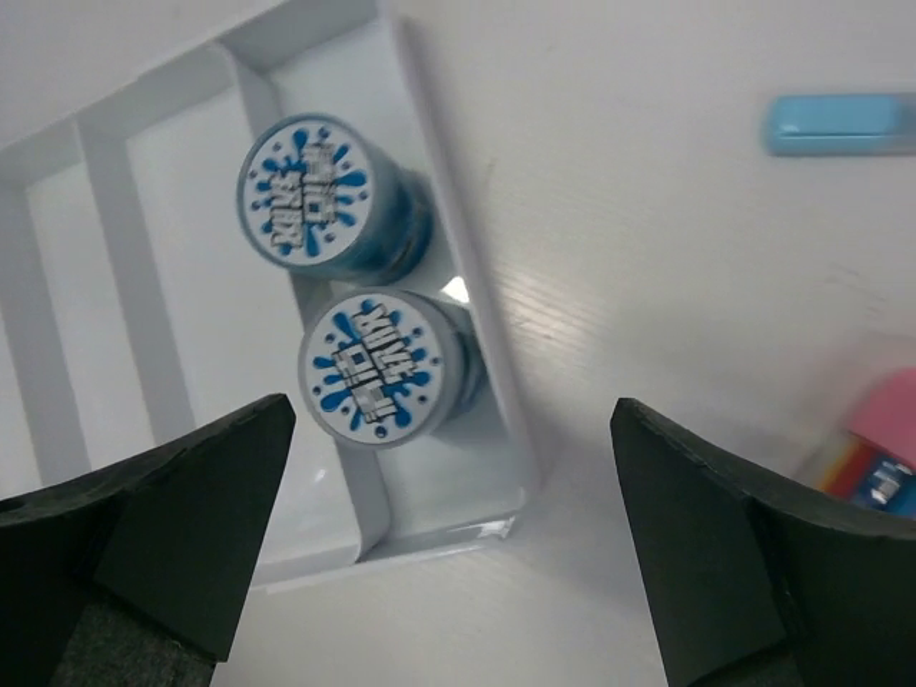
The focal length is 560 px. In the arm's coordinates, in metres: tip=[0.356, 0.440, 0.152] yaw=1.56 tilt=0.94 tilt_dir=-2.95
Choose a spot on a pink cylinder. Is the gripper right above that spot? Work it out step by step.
Pink cylinder: pixel (888, 415)
Spot straight below the gripper: (531, 391)
Offset right in the picture ~ 0.144 m
Offset up in the picture ~ -0.006 m
Picture right, in the arm's axes = (cos(yaw), sin(yaw)) = (cos(1.56), sin(1.56)) = (0.011, 1.000)
Picture up, in the arm's axes = (-sin(yaw), cos(yaw)) = (-1.000, 0.011)
Move = offset right * picture right + offset up * picture up = 0.144 * (0.011, 1.000) + (-0.006) * (-1.000, 0.011) = (0.008, 0.144) m
Target = tip + move = (0.356, 0.440) + (0.008, 0.144) = (0.364, 0.584) m
Length of the move = sqrt(0.008**2 + 0.144**2) = 0.144 m
Lined up (within 0.02 m)? 0.144 >= 0.02, so no
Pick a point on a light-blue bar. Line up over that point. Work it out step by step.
Light-blue bar: pixel (837, 122)
Spot straight below the gripper: (531, 391)
Offset right in the picture ~ 0.132 m
Offset up in the picture ~ 0.115 m
Picture right, in the arm's axes = (cos(yaw), sin(yaw)) = (cos(1.56), sin(1.56)) = (0.011, 1.000)
Picture up, in the arm's axes = (-sin(yaw), cos(yaw)) = (-1.000, 0.011)
Move = offset right * picture right + offset up * picture up = 0.132 * (0.011, 1.000) + 0.115 * (-1.000, 0.011) = (-0.114, 0.133) m
Target = tip + move = (0.356, 0.440) + (-0.114, 0.133) = (0.242, 0.573) m
Length of the move = sqrt((-0.114)**2 + 0.133**2) = 0.175 m
Lined up before the move (within 0.02 m)? 0.175 >= 0.02, so no
